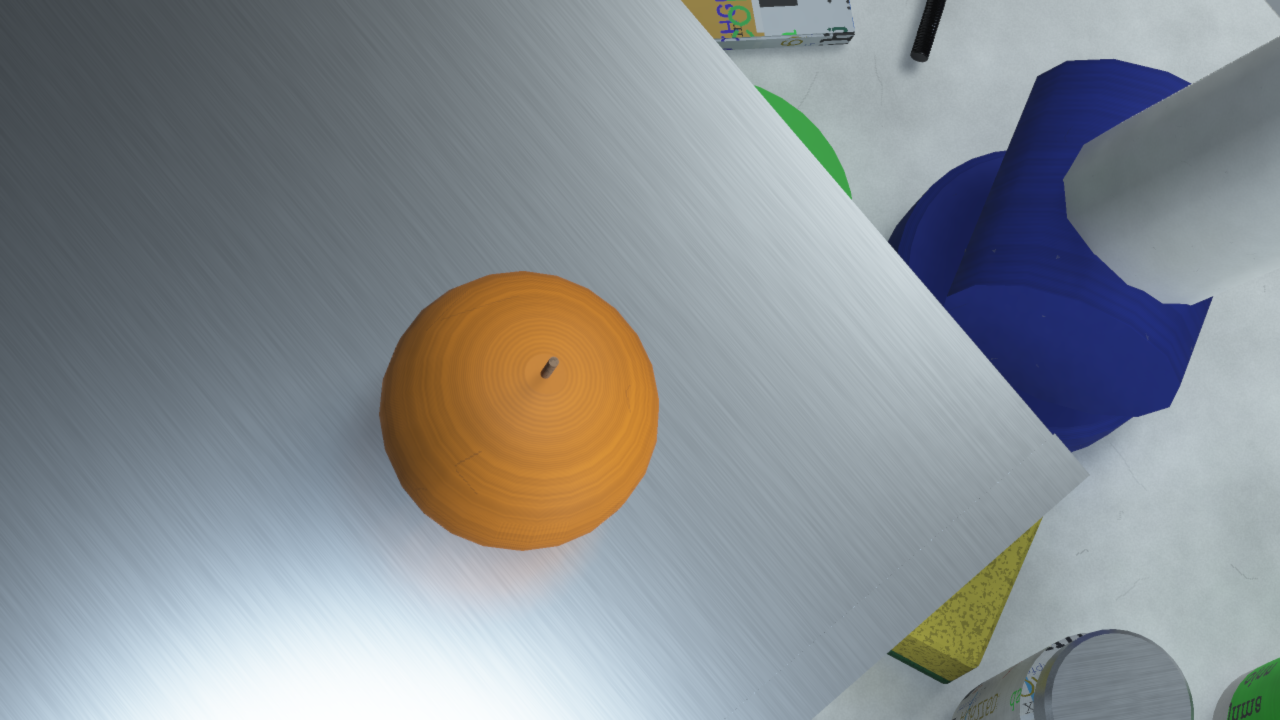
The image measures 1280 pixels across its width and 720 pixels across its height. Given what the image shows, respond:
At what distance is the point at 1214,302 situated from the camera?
1.189m

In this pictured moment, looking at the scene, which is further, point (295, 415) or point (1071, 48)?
point (1071, 48)

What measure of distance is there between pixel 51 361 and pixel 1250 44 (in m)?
0.663

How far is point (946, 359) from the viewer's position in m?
0.791

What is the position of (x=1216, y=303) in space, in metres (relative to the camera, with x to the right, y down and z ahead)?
(0.241, -0.024, 1.189)

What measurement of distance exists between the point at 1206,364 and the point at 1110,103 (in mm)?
172

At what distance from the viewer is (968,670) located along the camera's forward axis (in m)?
1.084

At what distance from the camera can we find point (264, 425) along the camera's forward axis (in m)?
0.740

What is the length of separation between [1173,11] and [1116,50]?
0.113 feet

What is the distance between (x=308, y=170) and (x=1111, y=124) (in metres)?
0.388

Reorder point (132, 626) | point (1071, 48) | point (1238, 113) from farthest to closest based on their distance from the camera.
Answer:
point (1071, 48) > point (1238, 113) > point (132, 626)

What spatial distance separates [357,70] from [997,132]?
1.547 ft

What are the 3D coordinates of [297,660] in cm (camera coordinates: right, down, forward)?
(-8.7, 7.6, 72.4)

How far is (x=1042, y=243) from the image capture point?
1.030 meters

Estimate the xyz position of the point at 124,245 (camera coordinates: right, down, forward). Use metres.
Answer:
(-0.135, -0.030, 0.746)

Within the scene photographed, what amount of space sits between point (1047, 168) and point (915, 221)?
9.2 centimetres

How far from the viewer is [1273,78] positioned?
3.017 feet

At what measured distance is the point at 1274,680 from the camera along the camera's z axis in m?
1.085

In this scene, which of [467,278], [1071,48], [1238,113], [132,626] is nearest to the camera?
[132,626]

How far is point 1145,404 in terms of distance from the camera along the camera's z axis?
106.9 cm

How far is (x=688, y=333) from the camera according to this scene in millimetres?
775
